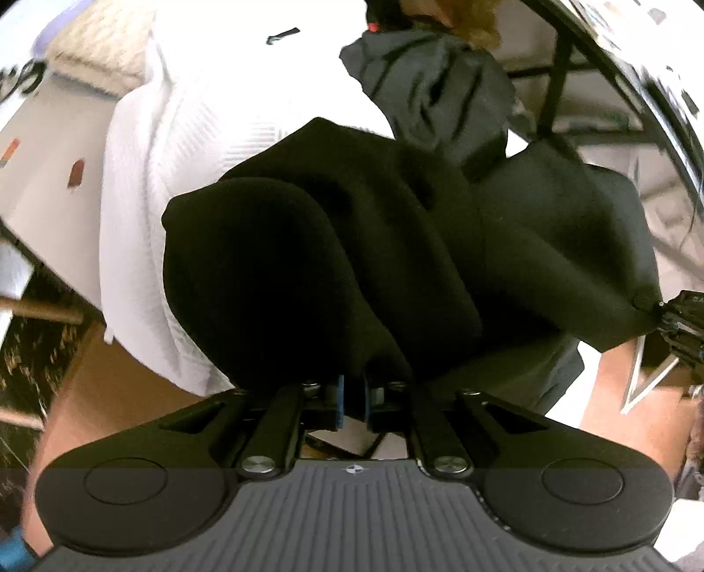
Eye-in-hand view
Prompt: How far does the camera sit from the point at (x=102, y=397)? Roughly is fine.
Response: Around 0.68 metres

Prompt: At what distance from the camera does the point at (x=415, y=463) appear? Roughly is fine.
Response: Around 0.06 metres

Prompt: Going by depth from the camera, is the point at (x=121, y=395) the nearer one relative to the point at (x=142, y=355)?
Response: No

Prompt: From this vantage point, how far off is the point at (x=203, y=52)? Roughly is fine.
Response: Around 0.24 metres

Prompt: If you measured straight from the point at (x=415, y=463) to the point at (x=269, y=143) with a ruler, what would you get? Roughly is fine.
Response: Around 0.26 metres

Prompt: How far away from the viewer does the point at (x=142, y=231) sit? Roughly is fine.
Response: Around 0.21 metres

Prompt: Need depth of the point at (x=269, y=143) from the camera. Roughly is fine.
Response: Around 0.24 metres

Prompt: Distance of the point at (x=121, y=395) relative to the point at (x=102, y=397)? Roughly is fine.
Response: Around 0.07 metres

